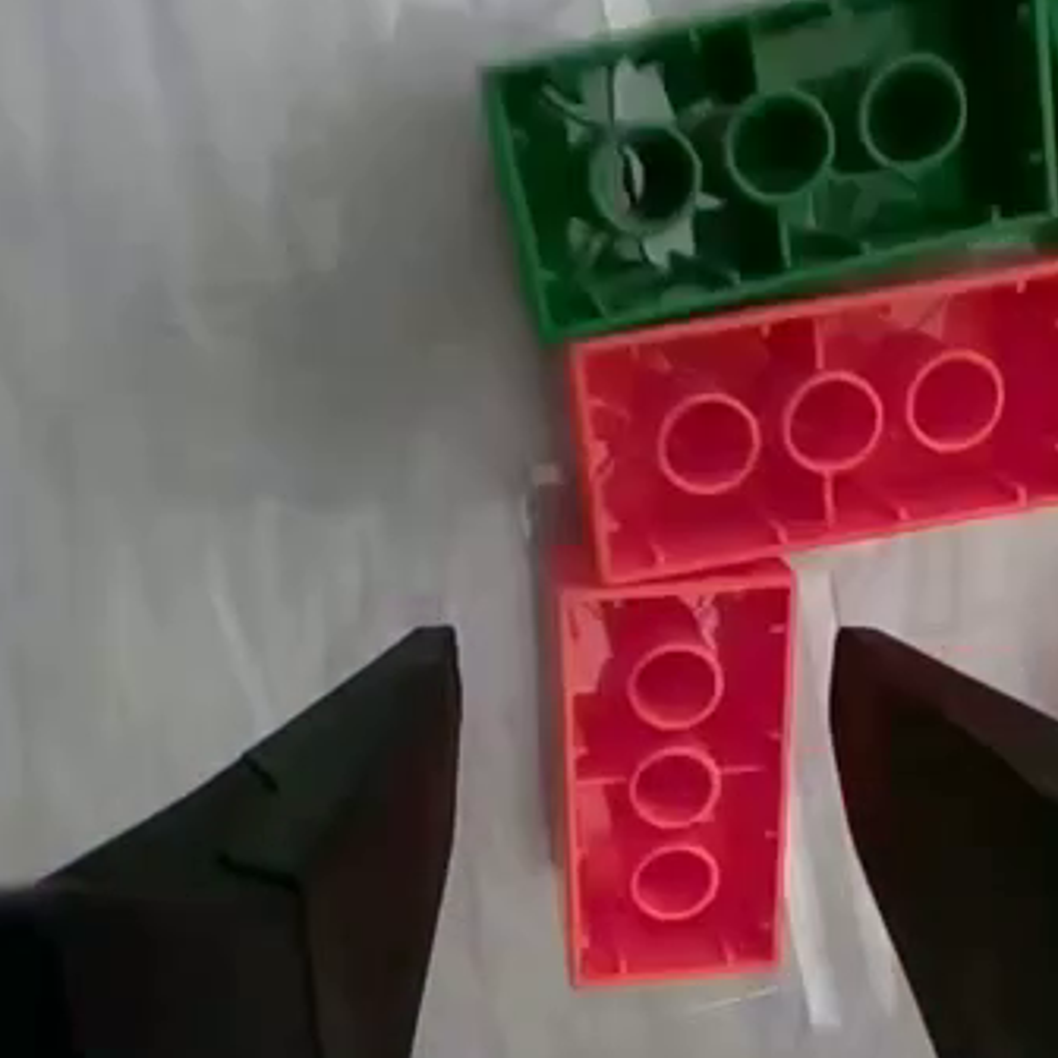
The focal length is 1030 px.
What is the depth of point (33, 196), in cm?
13.5
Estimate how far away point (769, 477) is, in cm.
12.7
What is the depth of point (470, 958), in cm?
17.8
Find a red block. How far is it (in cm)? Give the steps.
Pixel: (842, 417)
Opposite edges: (817, 301), (861, 536)
Apparent span = √((861 − 817)² + (536 − 301)²) = 239 px
Physical span ≈ 3.0 cm
Depth = focal length × physical span ÷ apparent span = 1030 × 3.0 ÷ 239 = 12.9 cm
